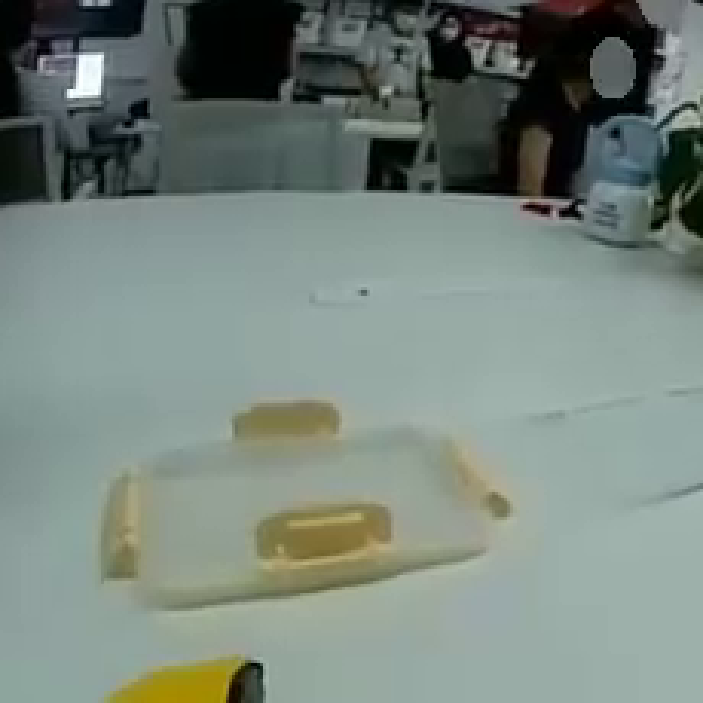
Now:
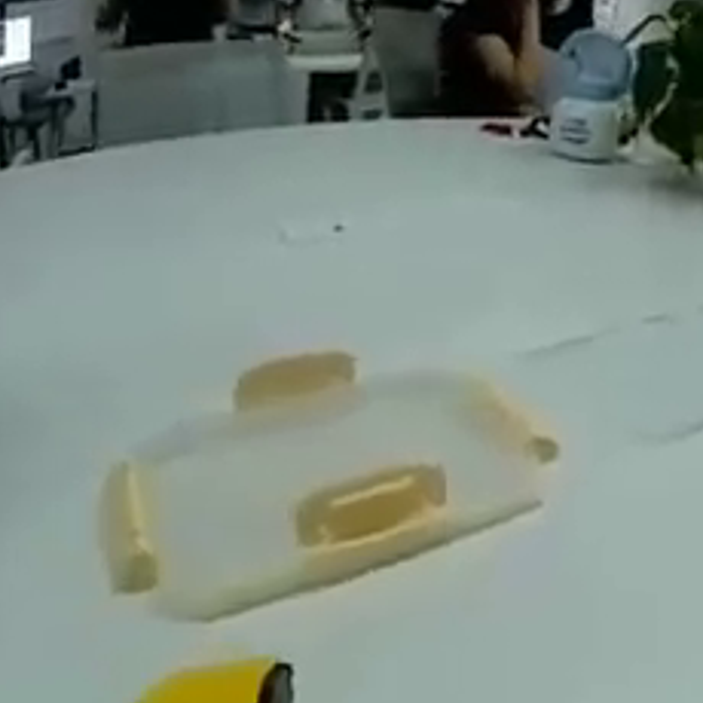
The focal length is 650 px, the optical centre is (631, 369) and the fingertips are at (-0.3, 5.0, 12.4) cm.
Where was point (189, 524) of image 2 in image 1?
[173, 529]
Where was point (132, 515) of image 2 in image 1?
[127, 516]
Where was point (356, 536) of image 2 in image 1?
[309, 558]
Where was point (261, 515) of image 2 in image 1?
[235, 530]
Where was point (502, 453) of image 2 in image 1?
[461, 505]
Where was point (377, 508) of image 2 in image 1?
[328, 536]
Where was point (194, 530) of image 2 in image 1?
[176, 535]
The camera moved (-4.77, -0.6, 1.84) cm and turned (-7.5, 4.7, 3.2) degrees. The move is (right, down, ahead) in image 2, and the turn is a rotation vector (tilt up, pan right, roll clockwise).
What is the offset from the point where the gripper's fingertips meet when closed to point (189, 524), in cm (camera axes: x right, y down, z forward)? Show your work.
Match in image 1: (173, 529)
Lens distortion: too large to triangulate
Depth ≈ 21.1 cm
Right of the camera ≈ -17.7 cm
Down from the camera ≈ 6.2 cm
From the fingertips = (right, down, depth) - fingertips = (-17.7, 6.2, 21.1) - (-0.3, 5.0, 12.4) = (-17.4, 1.2, 8.7) cm
Would the fingertips close on that exact spot? no
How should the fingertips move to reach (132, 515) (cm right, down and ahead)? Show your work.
Match in image 1: (127, 516)
Lens distortion: too large to triangulate
Depth ≈ 18.6 cm
Right of the camera ≈ -18.7 cm
Down from the camera ≈ 5.5 cm
From the fingertips = (right, down, depth) - fingertips = (-18.7, 5.5, 18.6) - (-0.3, 5.0, 12.4) = (-18.4, 0.5, 6.2) cm
Would the fingertips close on that exact spot? no
